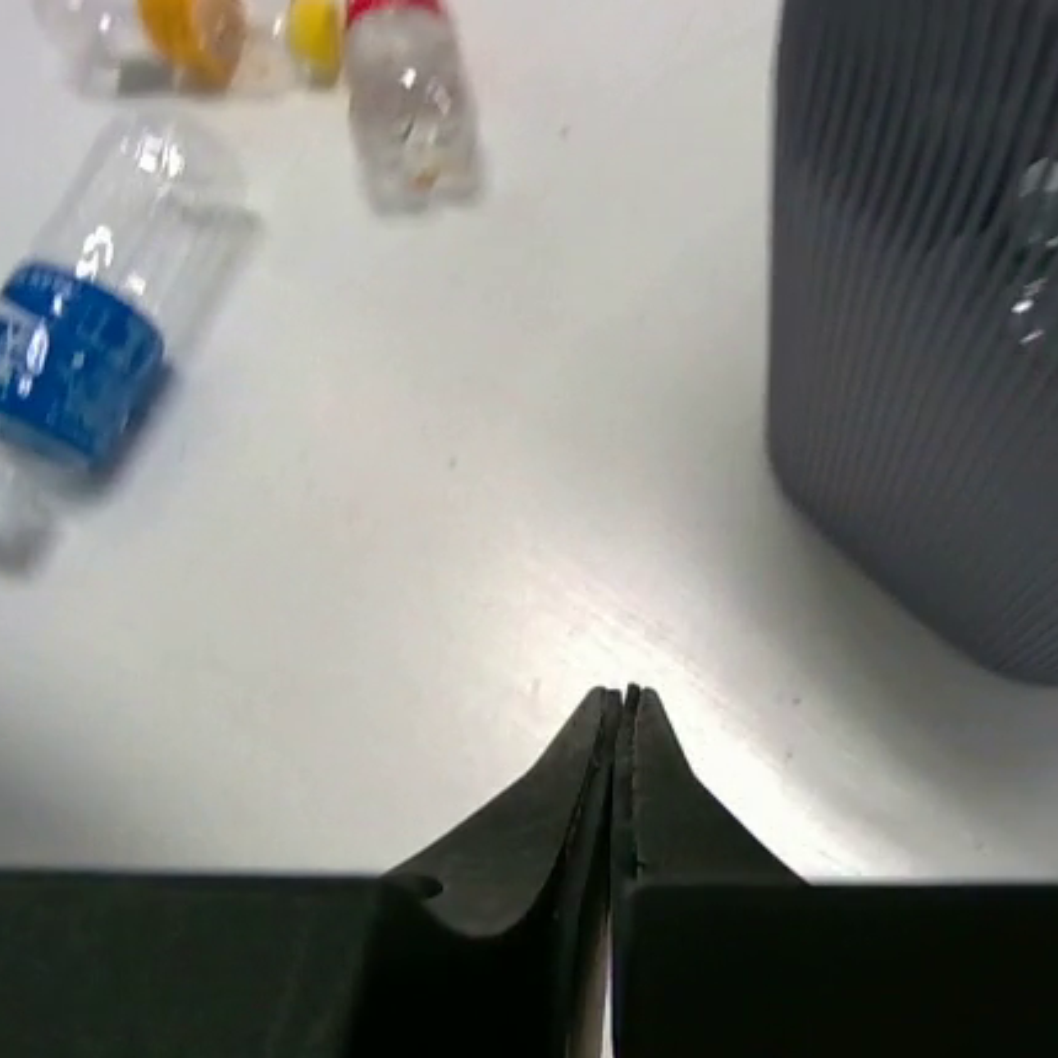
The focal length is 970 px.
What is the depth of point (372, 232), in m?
0.487
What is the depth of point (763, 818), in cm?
38.3
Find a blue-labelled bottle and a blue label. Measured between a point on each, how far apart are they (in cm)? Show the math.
Blue-labelled bottle: at (92, 321), depth: about 40.7 cm
Blue label: at (60, 362), depth: about 40.0 cm
Gap in the image plane: about 2.2 cm
Depth gap = 40.7 - 40.0 = 0.7 cm
Distance = sqrt(gap in the image plane^2 + depth gap^2) = sqrt(2.2^2 + 0.7^2) = 2.3 cm
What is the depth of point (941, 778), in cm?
38.7
